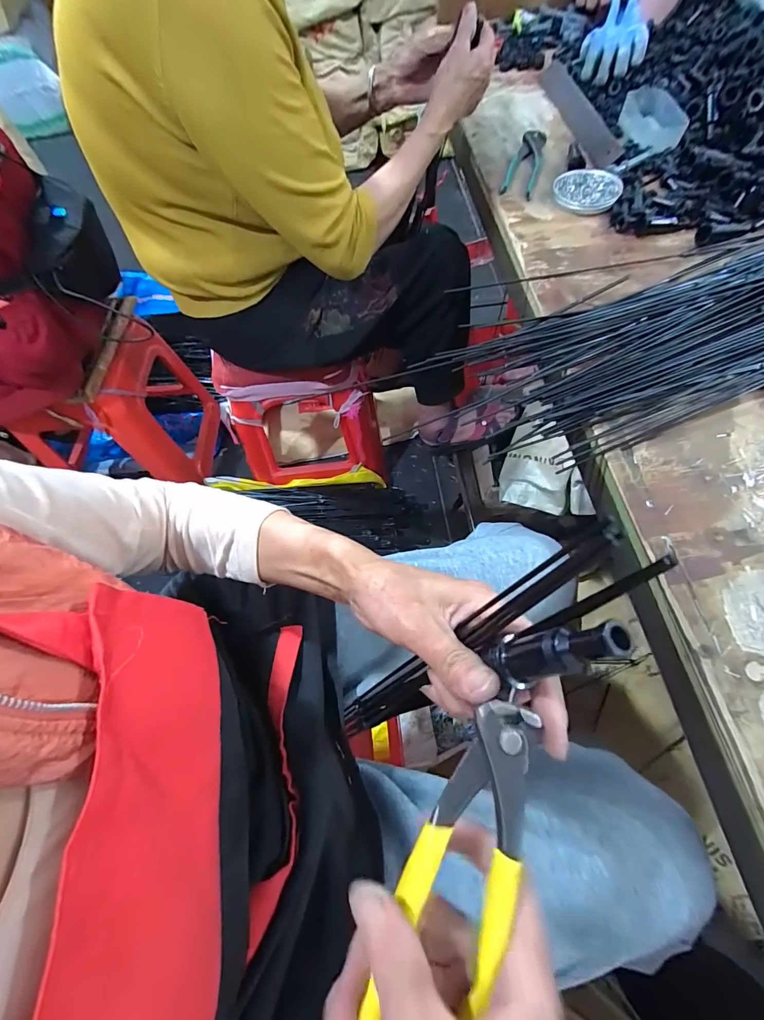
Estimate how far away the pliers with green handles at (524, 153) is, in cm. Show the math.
Opposite edges: (527, 130), (503, 194)
Real size ≈ 10.1 cm
Size in pixels = √((527 - 503)² + (194 - 130)²) = 68 px
Focal length ≈ 400 px
Distance = focal length · real size / size in pixels = 400 · 10.1 / 68 = 59.4 cm
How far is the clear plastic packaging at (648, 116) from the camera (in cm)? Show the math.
Opposite edges: (623, 103), (684, 134)
Real size ≈ 10.3 cm
Size in pixels = √((684 - 623)² + (134 - 103)²) = 68 px
Distance = focal length · real size / size in pixels = 400 · 10.3 / 68 = 60.6 cm
